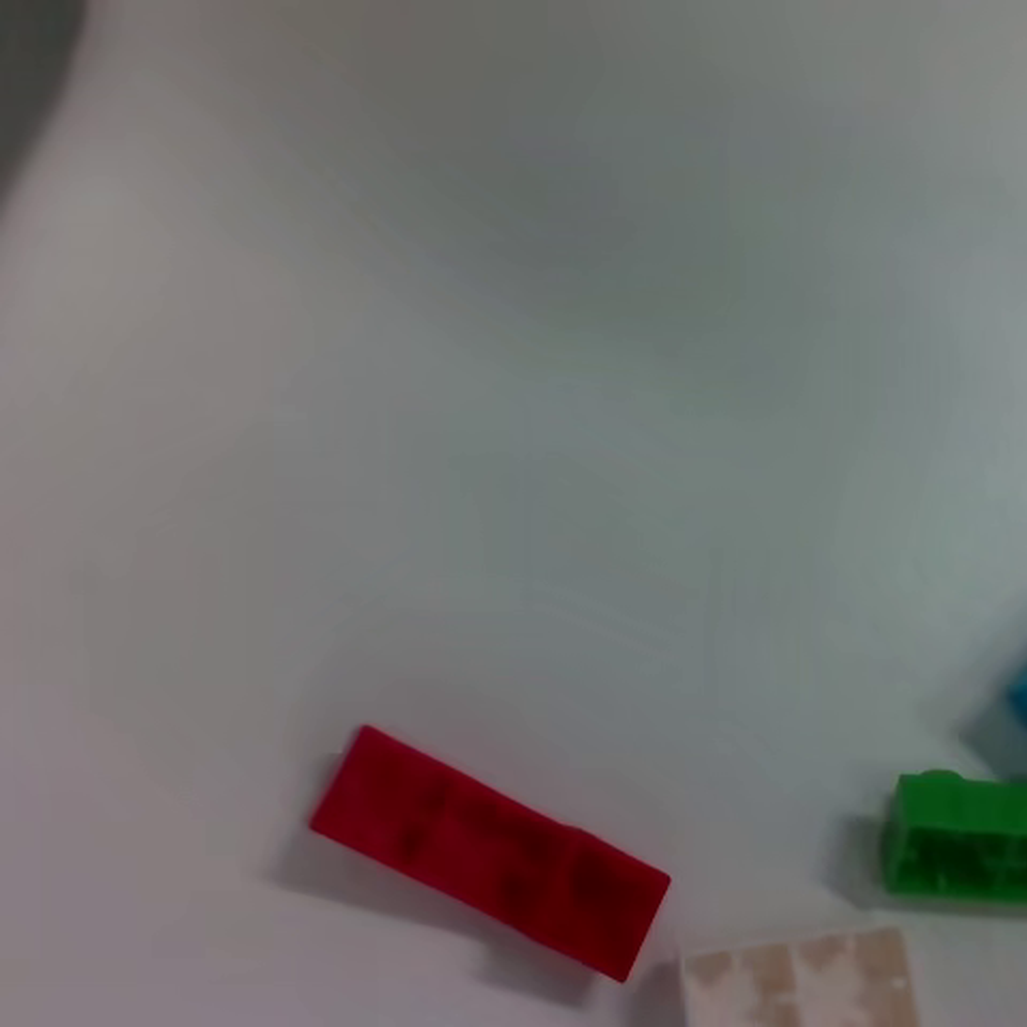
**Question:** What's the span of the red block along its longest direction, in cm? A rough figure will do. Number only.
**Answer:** 5

